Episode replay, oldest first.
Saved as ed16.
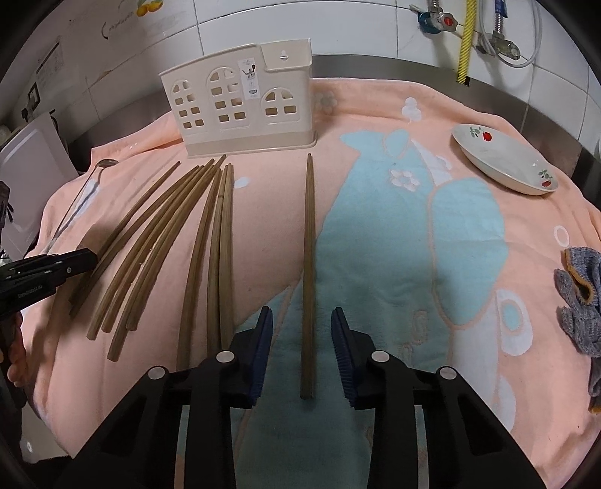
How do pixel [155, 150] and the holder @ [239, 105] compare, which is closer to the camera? The holder @ [239, 105].
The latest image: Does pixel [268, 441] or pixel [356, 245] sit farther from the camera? Pixel [356, 245].
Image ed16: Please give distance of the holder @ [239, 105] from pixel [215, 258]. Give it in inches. Approximately 7.5 in.
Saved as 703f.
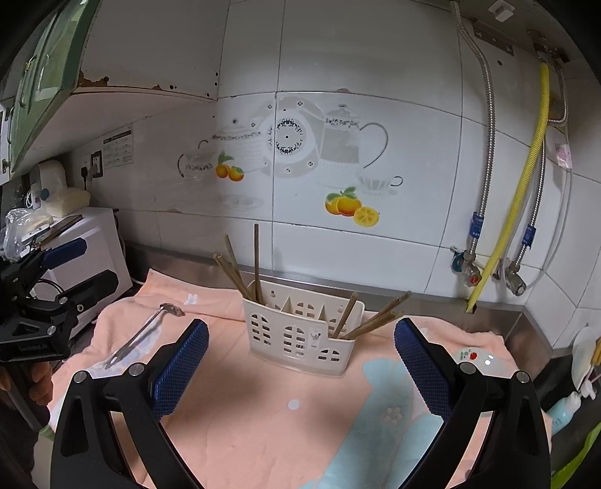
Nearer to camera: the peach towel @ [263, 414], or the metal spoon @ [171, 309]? The peach towel.
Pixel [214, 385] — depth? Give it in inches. Approximately 13.6 in.
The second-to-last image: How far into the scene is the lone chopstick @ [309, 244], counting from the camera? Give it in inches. Approximately 6.6 in.
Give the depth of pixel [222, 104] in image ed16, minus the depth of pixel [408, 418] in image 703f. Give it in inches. -2.7 in.
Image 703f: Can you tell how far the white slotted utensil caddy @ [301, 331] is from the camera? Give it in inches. Approximately 13.6 in.
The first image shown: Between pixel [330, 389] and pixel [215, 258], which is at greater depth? Pixel [215, 258].
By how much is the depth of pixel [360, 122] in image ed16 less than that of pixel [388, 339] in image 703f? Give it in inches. 5.7 in.
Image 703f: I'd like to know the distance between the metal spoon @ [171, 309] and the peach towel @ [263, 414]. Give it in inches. Approximately 12.5 in.
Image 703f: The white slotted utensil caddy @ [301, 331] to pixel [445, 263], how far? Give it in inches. Approximately 12.1 in.
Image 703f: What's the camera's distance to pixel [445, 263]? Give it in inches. Approximately 15.5 in.
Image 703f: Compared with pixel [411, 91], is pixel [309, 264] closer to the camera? No.
